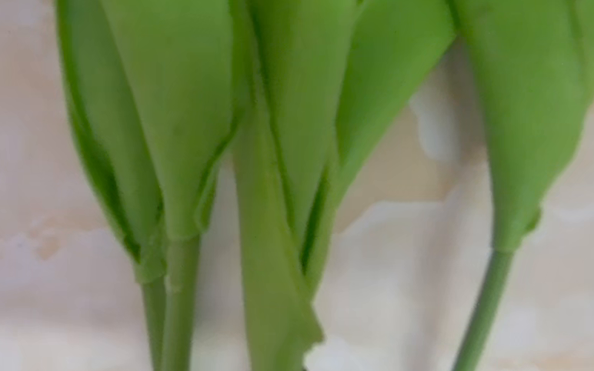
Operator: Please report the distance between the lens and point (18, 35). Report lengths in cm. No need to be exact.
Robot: Its depth is about 12 centimetres.
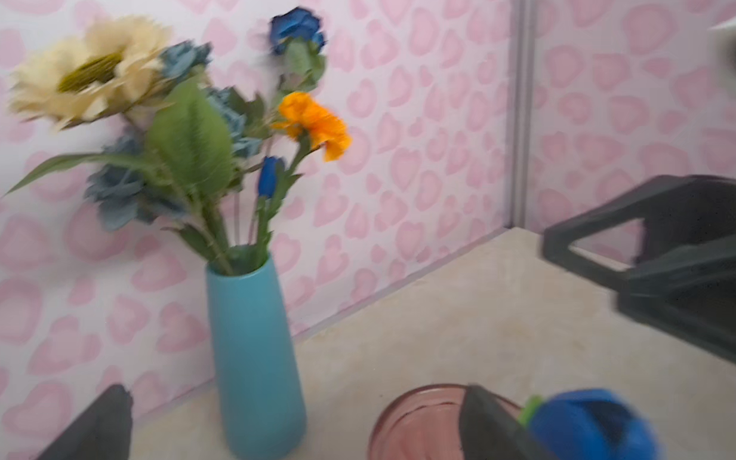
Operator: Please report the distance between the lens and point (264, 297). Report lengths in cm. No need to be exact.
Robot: Its depth is about 40 centimetres.
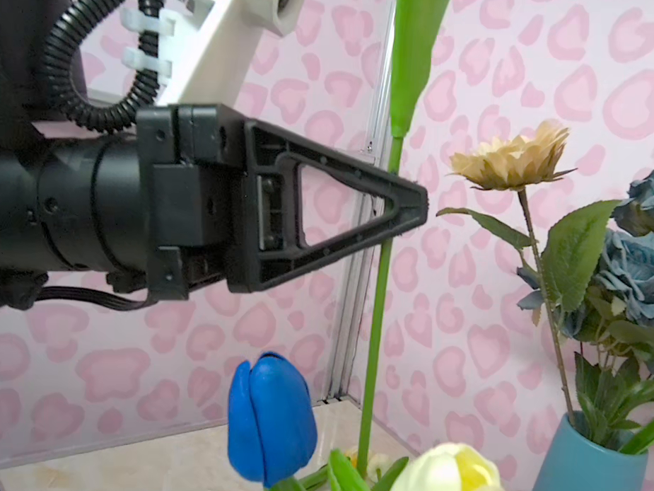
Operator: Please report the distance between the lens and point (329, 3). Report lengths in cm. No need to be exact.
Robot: Its depth is about 75 centimetres.
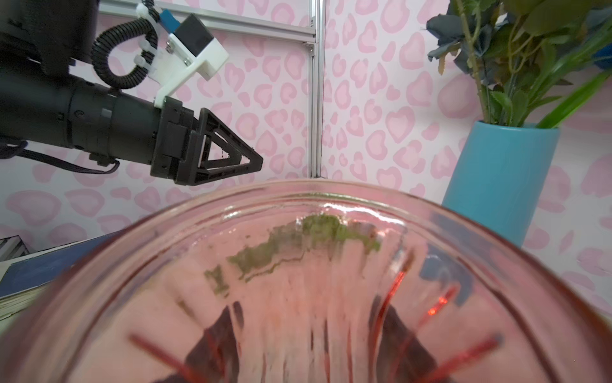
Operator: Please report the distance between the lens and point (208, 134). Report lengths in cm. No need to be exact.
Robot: Its depth is about 19 centimetres.
